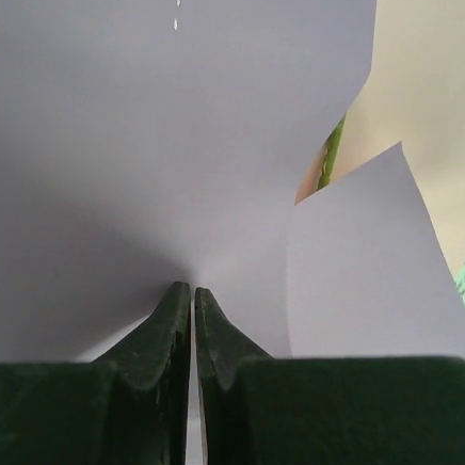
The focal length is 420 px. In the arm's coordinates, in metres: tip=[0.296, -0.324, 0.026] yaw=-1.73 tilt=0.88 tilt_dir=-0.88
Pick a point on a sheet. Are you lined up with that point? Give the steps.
Sheet: pixel (117, 143)
Where the gripper would land, going straight down: (183, 289)
Gap right in the image ≈ -0.024 m
Gap up in the image ≈ 0.052 m
Image right, in the arm's axes = (cos(yaw), sin(yaw)) = (cos(-1.73), sin(-1.73)) = (-0.159, -0.987)
Image up, in the arm's axes = (-sin(yaw), cos(yaw)) = (0.987, -0.159)
Move = gap right × image right + gap up × image up = -0.024 × (-0.159, -0.987) + 0.052 × (0.987, -0.159) = (0.055, 0.015) m
Target = tip + move = (0.296, -0.324) + (0.055, 0.015) = (0.351, -0.309) m
Distance to move = √(0.055² + 0.015²) = 0.057 m
Lined up (within 0.02 m)? 0.057 ≥ 0.02, so no
